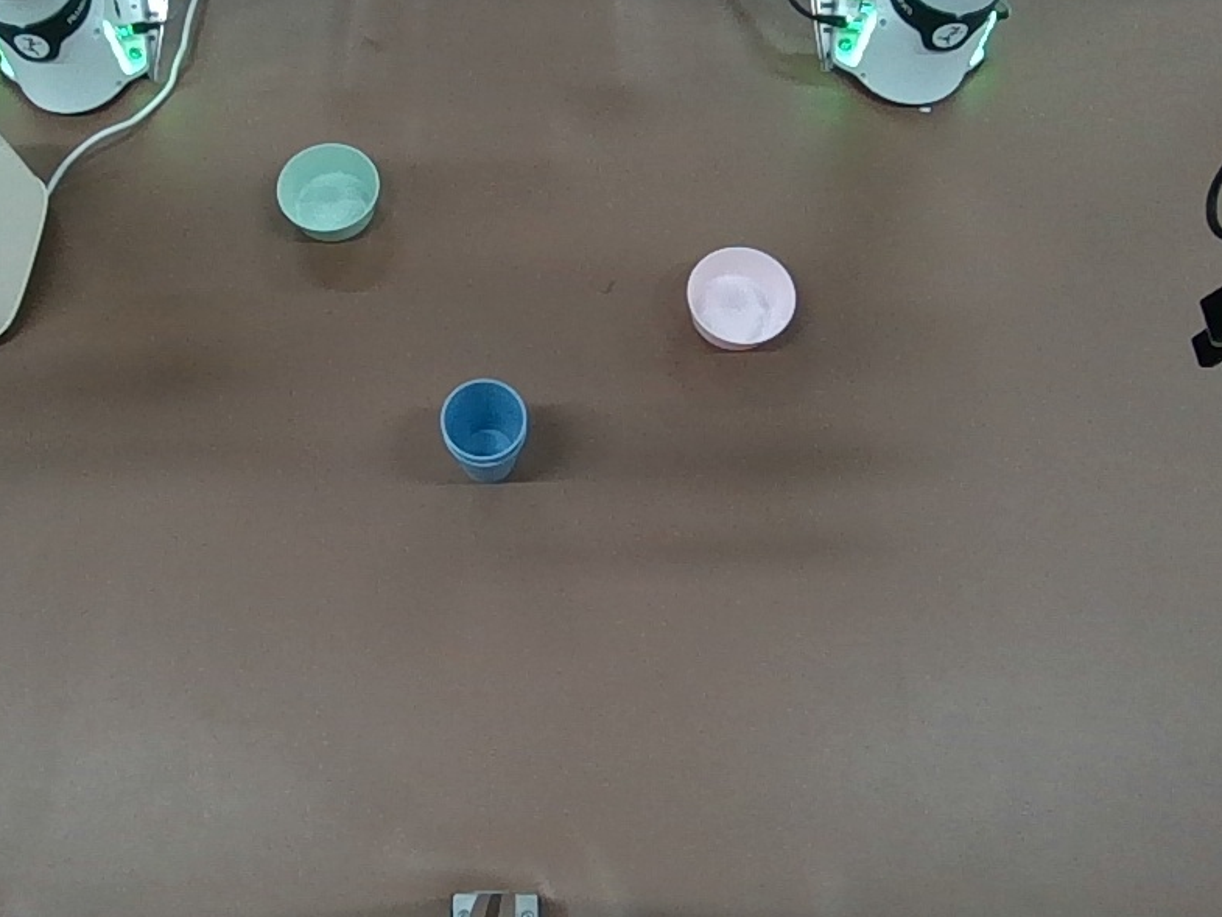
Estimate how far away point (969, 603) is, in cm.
106.0
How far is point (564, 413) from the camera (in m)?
1.15
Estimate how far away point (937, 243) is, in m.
1.21
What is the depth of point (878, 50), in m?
1.25
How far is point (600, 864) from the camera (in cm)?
97.9
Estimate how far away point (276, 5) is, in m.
1.36
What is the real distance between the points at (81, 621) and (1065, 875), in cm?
100.1
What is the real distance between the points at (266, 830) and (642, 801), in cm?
36.7
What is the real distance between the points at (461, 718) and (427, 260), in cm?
52.5
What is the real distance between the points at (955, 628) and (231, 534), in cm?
76.4
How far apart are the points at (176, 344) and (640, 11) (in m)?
0.73
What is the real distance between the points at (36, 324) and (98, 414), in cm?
14.4
